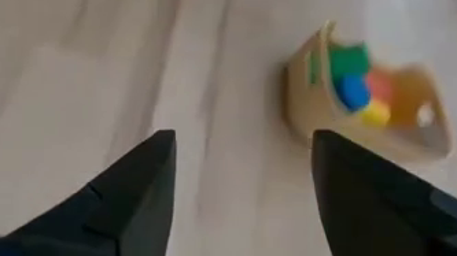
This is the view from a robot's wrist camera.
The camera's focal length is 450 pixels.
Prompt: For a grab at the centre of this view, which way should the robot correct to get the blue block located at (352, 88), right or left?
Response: right

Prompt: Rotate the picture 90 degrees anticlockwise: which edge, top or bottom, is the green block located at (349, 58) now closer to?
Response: top

